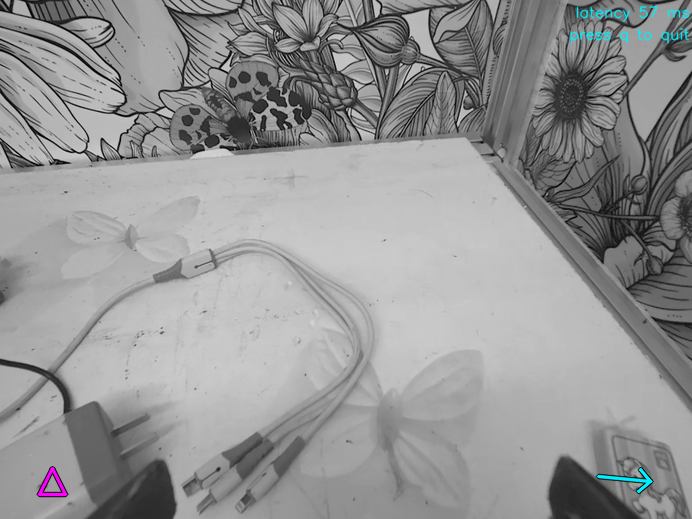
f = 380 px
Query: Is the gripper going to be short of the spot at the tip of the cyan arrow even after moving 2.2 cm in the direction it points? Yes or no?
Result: Yes.
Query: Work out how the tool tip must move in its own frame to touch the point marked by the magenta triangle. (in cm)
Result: left: 12.4, down: 5.5 and forward: 4.0
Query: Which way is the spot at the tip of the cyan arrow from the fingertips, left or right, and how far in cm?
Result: right: 13.3
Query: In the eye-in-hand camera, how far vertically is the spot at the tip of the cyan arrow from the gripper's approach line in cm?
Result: down: 7.2
